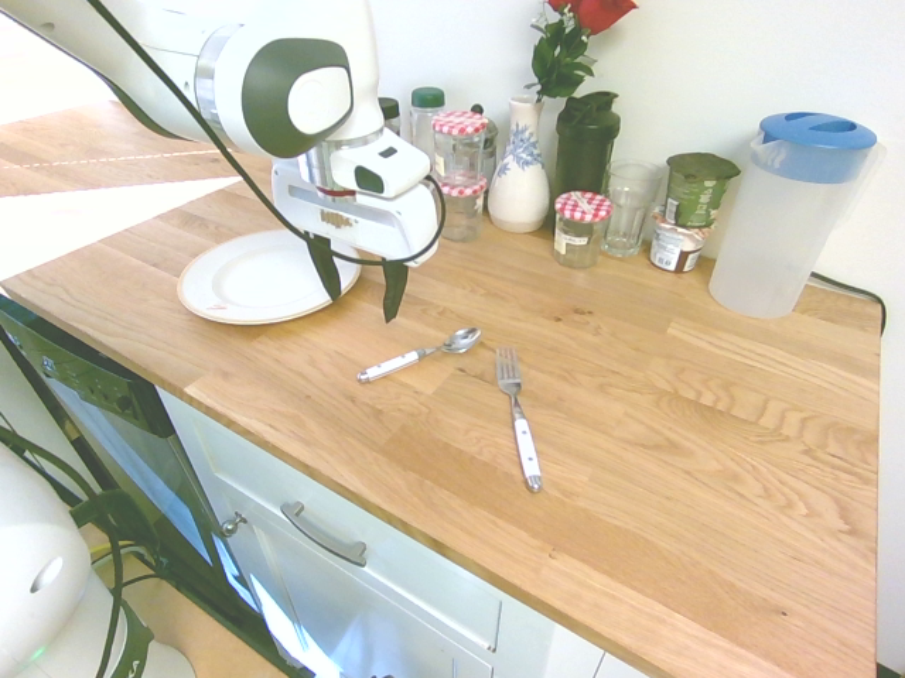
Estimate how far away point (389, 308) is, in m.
0.629
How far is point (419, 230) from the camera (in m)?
0.533
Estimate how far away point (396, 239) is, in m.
0.551
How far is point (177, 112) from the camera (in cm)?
42.8
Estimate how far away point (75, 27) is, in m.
0.371
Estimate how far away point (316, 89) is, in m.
0.415
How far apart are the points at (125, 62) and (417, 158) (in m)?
0.240
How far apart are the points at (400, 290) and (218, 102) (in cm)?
27.5
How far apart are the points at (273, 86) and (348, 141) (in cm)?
11.5
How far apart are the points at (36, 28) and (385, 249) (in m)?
0.308
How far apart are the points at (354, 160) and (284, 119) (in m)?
0.103
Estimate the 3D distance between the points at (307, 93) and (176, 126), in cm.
11.9
